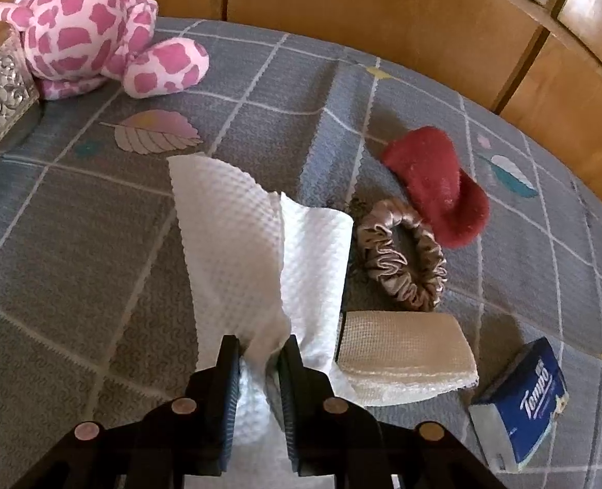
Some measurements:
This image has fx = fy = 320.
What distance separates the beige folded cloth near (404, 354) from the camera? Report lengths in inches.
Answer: Depth: 5.0 in.
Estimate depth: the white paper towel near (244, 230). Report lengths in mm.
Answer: The depth is 133 mm.
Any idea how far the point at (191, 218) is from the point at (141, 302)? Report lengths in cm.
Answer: It comes to 4.8 cm.
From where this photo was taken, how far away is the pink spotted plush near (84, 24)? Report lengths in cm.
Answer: I'd estimate 13.0 cm.
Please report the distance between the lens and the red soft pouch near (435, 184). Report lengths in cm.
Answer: Around 19.4 cm.
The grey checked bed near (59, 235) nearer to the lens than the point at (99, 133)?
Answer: Yes
